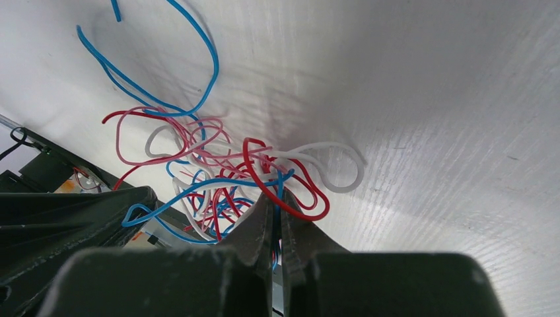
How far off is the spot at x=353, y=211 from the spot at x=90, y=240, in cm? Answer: 14.0 cm
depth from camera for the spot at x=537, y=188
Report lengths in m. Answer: 0.089 m
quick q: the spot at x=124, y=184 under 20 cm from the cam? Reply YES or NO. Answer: NO
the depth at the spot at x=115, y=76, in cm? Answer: 17.3 cm
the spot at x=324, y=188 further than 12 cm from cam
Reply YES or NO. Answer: YES
